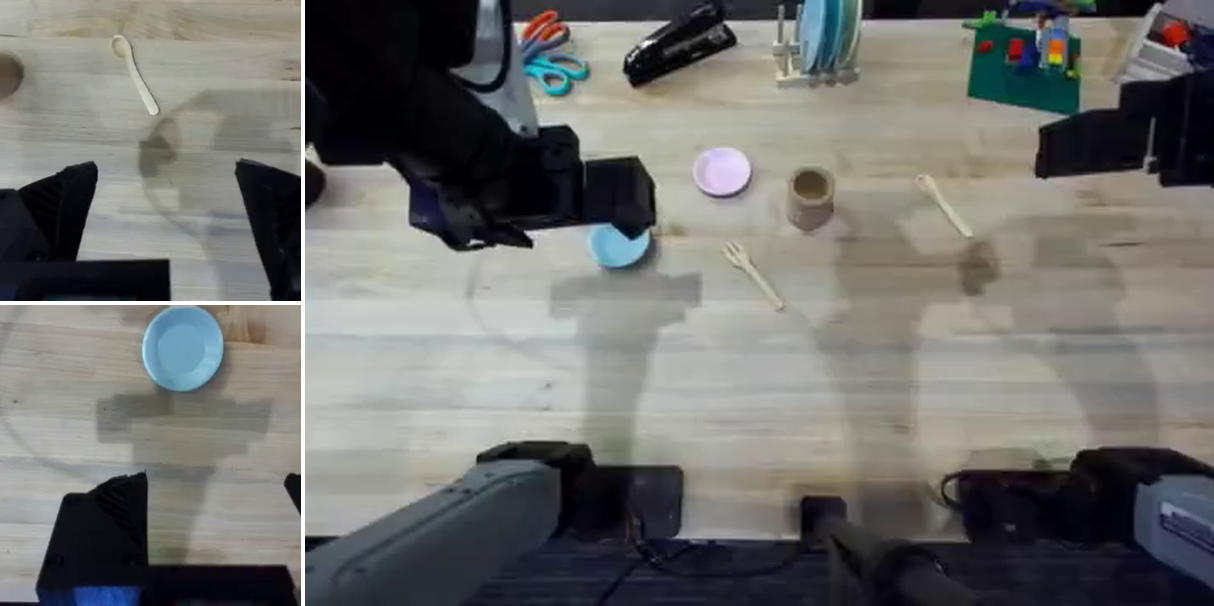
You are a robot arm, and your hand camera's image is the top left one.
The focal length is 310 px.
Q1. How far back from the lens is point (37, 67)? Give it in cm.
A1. Estimated at 40 cm.

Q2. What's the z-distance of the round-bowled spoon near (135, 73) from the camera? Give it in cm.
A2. Approximately 39 cm.

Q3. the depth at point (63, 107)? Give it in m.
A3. About 0.40 m from the camera.

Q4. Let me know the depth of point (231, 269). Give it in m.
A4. Roughly 0.41 m from the viewpoint.

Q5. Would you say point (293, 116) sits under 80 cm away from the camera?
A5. yep

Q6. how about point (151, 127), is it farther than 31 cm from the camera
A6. yep

